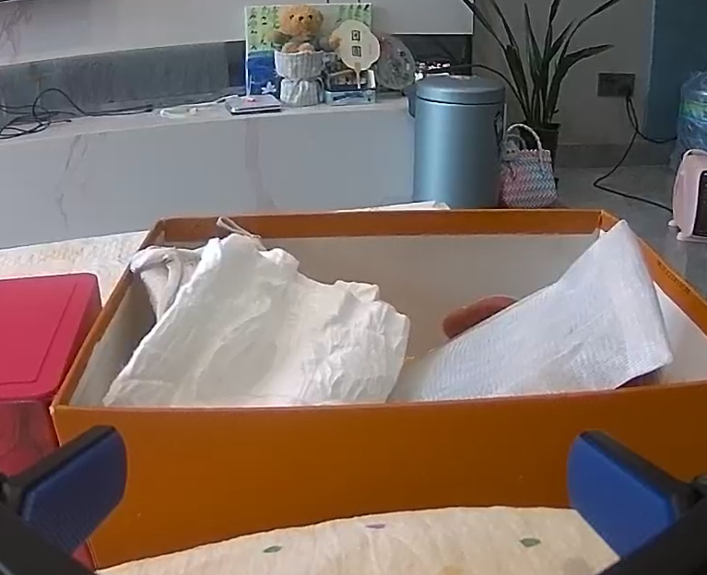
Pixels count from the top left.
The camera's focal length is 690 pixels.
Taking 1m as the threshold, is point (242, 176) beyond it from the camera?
yes
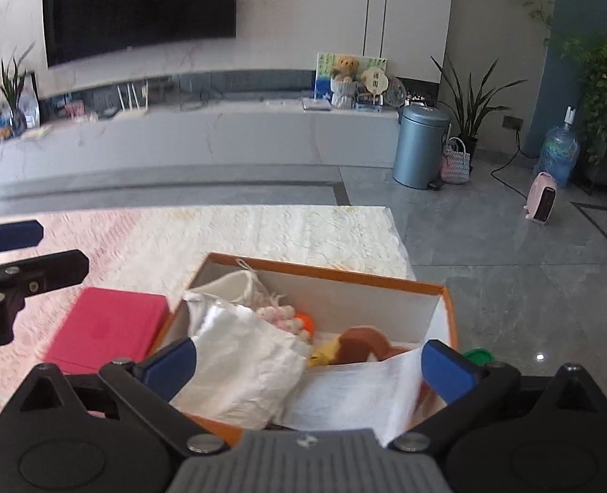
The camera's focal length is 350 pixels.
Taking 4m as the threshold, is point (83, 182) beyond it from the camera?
no
